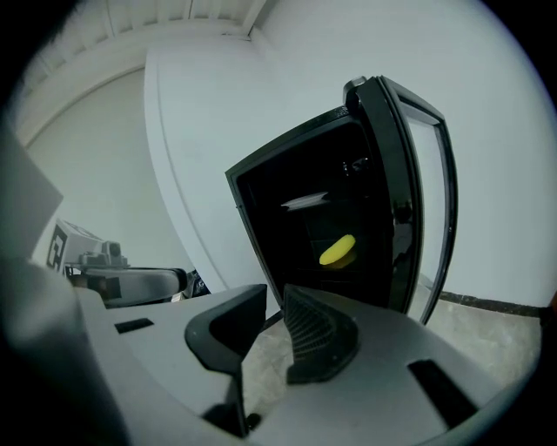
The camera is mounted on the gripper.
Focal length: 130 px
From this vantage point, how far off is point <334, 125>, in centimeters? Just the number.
18.6

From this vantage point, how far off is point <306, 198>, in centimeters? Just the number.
44.2

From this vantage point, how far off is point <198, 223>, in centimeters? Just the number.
66.7

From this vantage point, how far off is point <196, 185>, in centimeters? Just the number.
64.9

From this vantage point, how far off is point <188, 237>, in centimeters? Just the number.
64.4

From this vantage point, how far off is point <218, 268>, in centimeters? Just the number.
72.3

